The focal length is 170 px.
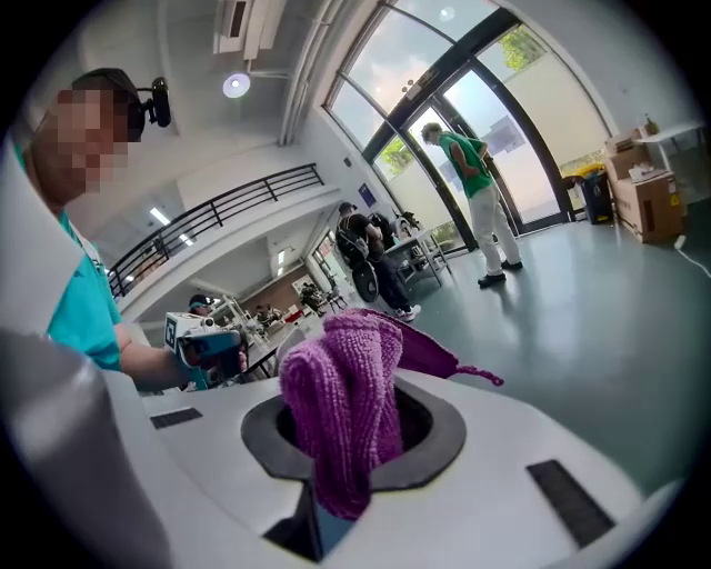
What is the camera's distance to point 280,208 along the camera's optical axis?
10.124ft

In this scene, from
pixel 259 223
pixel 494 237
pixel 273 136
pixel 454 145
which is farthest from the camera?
pixel 273 136

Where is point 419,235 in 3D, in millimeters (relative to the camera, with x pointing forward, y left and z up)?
(2141, -847, 635)

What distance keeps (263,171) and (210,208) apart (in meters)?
1.563

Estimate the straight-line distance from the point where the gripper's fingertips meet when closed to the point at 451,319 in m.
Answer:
1.662

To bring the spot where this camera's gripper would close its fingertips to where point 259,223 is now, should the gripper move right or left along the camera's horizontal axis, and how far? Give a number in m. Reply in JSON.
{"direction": "left", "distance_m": 1.886}

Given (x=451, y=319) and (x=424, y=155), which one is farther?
(x=424, y=155)

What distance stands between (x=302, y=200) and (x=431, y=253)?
2831 mm

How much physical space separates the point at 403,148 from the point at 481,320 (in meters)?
3.039

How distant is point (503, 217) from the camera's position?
4.328ft

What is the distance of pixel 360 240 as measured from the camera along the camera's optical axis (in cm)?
185.6

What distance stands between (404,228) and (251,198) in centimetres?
327.3

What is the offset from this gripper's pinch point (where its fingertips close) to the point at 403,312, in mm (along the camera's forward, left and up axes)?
(1878, -582, -323)

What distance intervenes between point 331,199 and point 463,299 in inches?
135.39

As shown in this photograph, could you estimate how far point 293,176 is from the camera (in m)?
3.597

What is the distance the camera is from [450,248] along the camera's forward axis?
3.011m

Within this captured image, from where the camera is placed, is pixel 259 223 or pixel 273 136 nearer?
pixel 259 223

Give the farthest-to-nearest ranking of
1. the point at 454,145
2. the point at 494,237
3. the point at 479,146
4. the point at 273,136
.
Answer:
the point at 273,136, the point at 494,237, the point at 479,146, the point at 454,145

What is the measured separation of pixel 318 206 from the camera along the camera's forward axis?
3.506m

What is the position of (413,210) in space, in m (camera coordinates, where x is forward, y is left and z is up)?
(3.104, -1.141, 1.428)

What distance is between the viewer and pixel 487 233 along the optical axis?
1375 millimetres

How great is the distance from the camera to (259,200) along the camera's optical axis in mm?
3193

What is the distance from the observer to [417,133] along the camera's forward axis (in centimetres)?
216.4

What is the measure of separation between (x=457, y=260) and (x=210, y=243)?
4.426 m

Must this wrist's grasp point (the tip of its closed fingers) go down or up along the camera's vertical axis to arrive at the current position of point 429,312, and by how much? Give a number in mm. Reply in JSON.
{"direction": "down", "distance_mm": 299}

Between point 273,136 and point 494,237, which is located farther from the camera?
point 273,136

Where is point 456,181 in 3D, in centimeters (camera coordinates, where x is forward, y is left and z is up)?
(222.0, -159.1, 160.9)
